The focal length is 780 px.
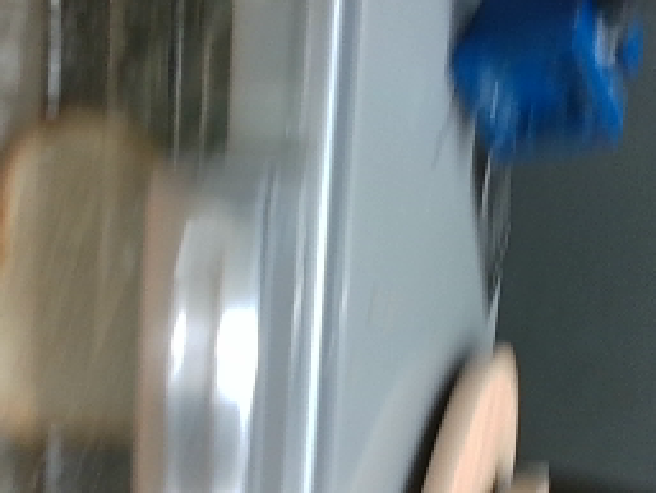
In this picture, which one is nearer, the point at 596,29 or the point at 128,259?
the point at 596,29

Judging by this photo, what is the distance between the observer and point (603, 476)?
481 millimetres

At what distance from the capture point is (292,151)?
17.7 cm

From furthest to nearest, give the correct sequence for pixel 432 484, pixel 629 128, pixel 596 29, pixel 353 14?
pixel 629 128 > pixel 432 484 > pixel 596 29 > pixel 353 14

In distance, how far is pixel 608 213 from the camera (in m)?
0.46

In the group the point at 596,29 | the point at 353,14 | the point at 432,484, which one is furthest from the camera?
the point at 432,484

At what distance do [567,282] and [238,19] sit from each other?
1.177 feet

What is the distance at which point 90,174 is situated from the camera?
0.25 meters

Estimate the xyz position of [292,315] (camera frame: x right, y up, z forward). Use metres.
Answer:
(-0.008, -0.016, 0.184)

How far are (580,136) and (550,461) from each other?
319mm

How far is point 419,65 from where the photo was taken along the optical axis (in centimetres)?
21.4

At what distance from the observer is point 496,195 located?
1.036 feet

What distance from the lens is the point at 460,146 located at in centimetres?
26.1

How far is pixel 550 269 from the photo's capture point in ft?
1.59

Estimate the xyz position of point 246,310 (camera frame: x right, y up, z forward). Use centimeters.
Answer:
(-1.9, -1.5, 18.5)

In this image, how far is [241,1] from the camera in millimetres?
171

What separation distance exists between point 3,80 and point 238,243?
0.18 meters

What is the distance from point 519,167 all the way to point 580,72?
0.895 feet

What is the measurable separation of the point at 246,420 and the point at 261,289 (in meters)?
0.03

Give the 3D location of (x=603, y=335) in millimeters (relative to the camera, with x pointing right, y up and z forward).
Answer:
(168, -54, 473)

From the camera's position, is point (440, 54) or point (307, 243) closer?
point (307, 243)

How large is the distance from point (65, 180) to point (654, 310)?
353 mm
